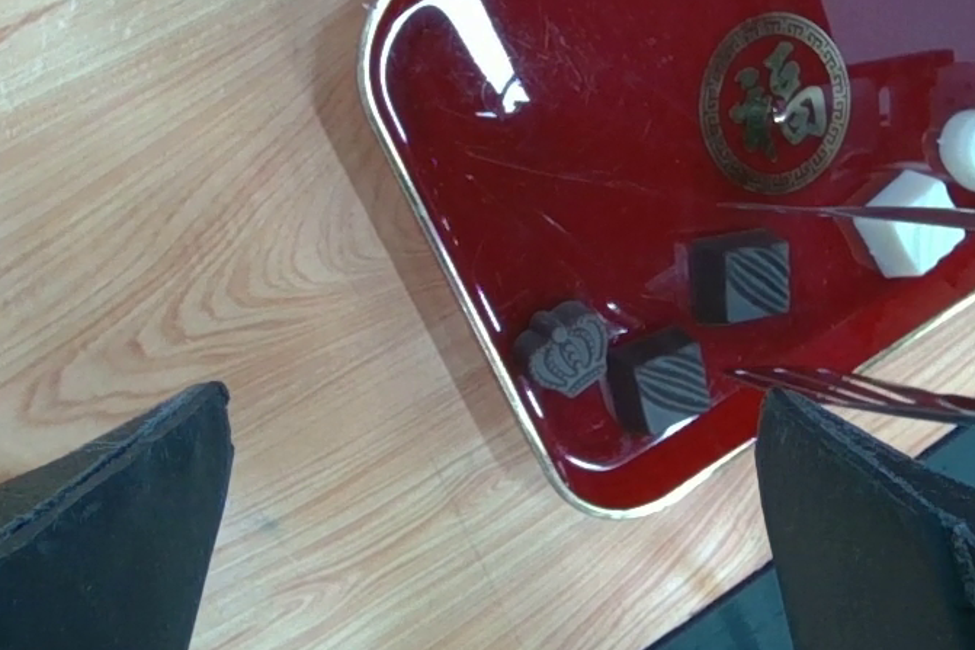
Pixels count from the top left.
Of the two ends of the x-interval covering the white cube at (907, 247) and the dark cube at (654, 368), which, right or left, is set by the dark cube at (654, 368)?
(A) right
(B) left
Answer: (B) left
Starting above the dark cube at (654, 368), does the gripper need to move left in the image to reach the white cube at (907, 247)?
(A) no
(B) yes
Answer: (A) no
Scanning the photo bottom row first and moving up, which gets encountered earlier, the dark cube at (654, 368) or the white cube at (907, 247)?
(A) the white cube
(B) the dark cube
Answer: (B) the dark cube
